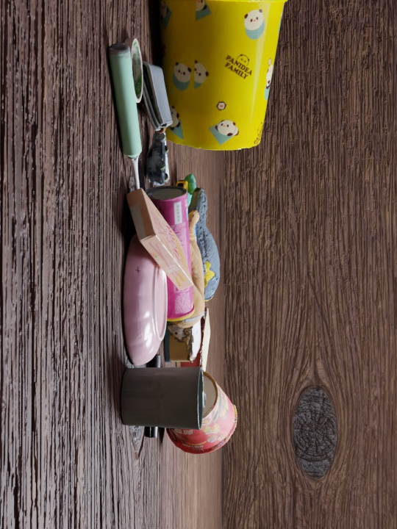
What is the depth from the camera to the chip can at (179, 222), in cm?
108.7
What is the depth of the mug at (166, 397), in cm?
93.1
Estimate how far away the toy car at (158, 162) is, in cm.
108.8
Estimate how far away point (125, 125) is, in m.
0.866
